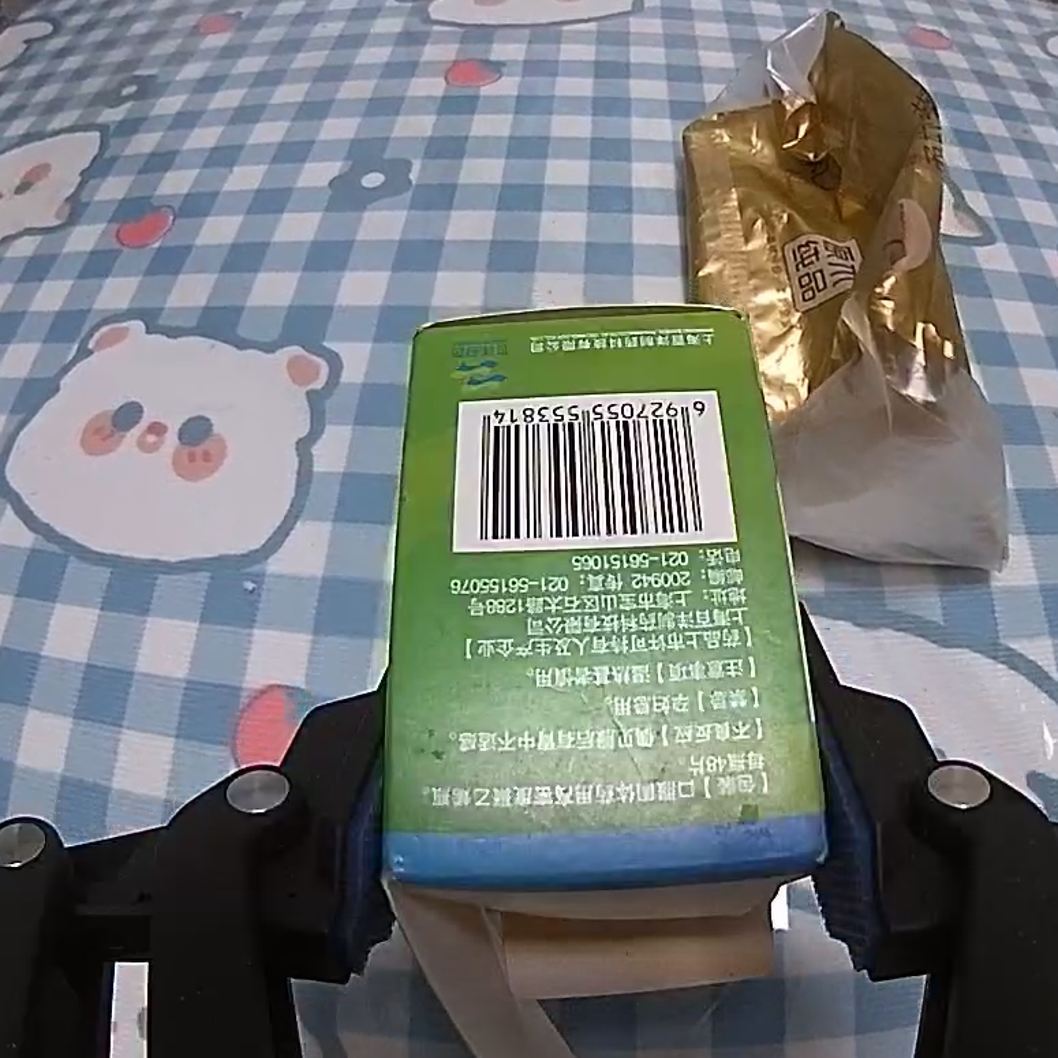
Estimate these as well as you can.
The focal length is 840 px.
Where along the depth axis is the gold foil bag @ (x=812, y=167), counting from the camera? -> Around 9.8 in
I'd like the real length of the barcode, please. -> Around 1.3 in
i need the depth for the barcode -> Around 3.9 in
